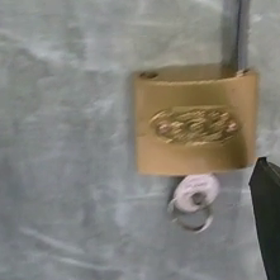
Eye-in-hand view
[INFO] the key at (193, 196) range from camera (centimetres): 17
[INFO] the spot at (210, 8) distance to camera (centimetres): 14
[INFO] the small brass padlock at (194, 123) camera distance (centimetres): 15
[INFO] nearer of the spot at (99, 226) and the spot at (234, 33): spot at (234, 33)
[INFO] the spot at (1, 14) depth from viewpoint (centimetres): 14
